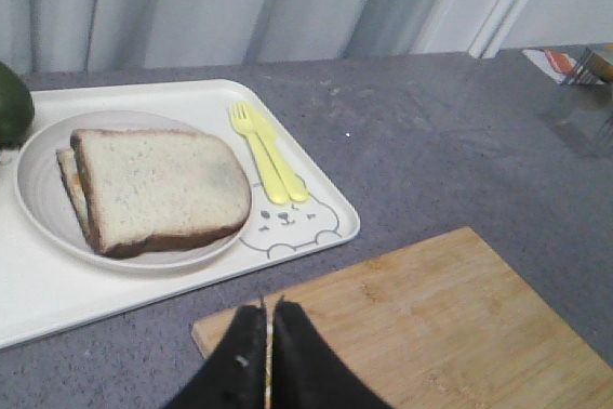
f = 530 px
Could a parallel gripper set to 20 centimetres close around the bread seen at (160, 189)? yes
In this picture, how far from the camera is the bread seen at (160, 189) in cm? No need to be exact. Leave out the unit. 42
